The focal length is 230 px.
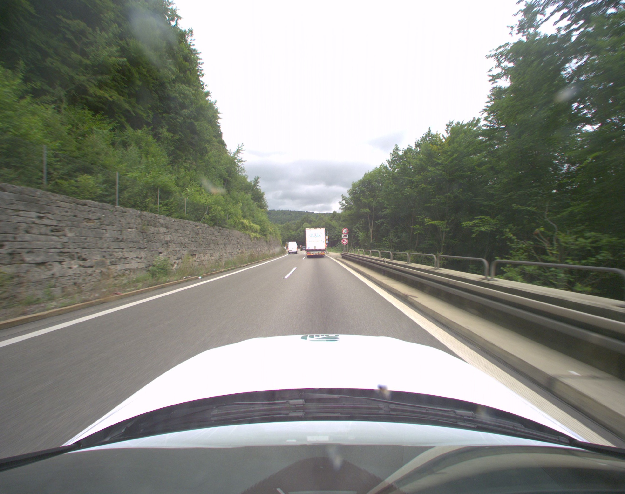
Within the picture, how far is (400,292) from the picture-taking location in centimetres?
677

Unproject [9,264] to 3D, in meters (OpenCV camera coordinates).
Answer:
(-7.38, 0.45, 5.61)

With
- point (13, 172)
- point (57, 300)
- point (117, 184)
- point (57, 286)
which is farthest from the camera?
point (117, 184)

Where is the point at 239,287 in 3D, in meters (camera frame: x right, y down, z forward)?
(-2.96, 1.58, 8.98)

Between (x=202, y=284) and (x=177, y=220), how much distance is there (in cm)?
556

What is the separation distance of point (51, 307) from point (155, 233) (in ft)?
20.0

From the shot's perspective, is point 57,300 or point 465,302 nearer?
point 465,302

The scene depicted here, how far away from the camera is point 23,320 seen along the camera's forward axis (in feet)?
16.0

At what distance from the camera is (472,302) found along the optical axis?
4712mm

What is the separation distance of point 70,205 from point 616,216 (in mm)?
18461

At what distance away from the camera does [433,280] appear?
612cm

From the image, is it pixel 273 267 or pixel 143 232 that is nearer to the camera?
pixel 143 232

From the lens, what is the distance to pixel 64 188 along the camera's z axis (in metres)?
8.61

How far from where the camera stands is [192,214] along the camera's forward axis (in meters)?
15.9

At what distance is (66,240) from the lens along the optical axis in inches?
278

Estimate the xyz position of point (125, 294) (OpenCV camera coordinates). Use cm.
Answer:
(-611, 154, 745)

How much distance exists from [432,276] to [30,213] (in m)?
10.8

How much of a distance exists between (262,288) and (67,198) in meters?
6.78

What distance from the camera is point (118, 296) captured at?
718 centimetres

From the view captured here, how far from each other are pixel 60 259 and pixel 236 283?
5.29 m

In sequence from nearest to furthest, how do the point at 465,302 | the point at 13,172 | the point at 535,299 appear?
the point at 535,299, the point at 465,302, the point at 13,172

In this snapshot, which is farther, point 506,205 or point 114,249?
point 506,205

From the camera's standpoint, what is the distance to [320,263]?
21.0 metres
